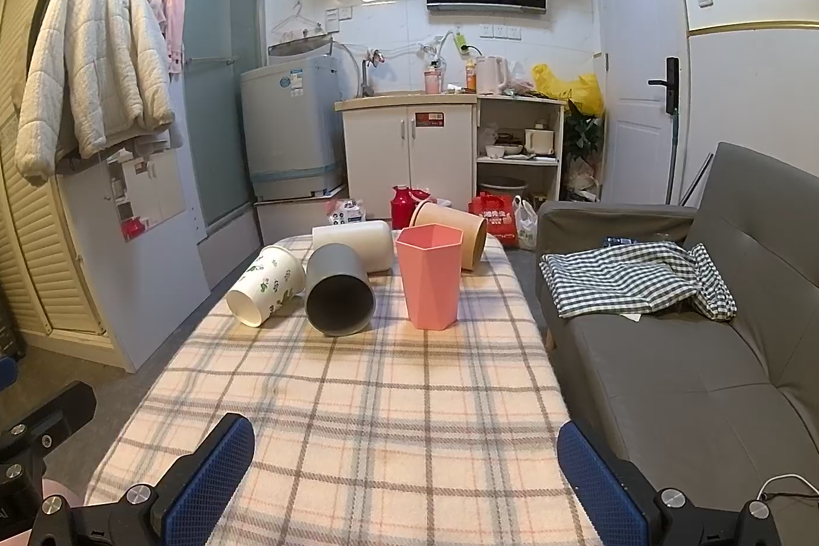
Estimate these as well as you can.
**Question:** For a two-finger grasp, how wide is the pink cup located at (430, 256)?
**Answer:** My estimate is 5.7 centimeters.

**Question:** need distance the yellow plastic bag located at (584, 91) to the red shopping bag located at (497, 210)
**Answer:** The distance is about 89.5 centimeters.

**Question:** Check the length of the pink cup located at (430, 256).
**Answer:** close to 11.0 centimeters

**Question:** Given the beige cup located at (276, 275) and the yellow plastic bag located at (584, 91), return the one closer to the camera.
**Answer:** It looks like the beige cup is nearer.

